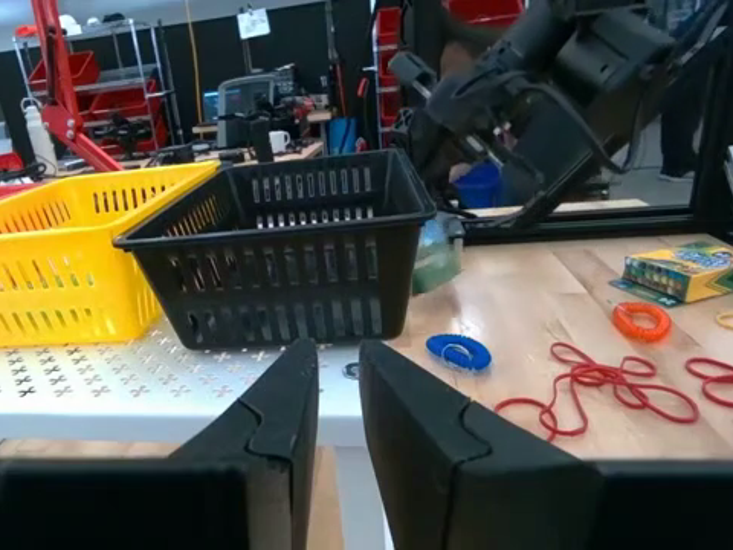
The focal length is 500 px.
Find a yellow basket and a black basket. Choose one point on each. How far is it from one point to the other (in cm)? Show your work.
Yellow basket: at (26, 281), depth ≈ 20.9 cm
Black basket: at (275, 254), depth ≈ 18.0 cm
Gap across the image ≈ 10.7 cm
Depth gap = 20.9 − 18.0 = 2.9 cm
Distance = √(gap across the image² + depth gap²) = √(10.7² + 2.9²) = 11.1 cm
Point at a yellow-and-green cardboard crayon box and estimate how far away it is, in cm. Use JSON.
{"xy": [695, 272], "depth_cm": 47.0}
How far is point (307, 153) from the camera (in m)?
2.159
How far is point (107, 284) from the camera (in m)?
0.207
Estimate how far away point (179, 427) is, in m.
0.172
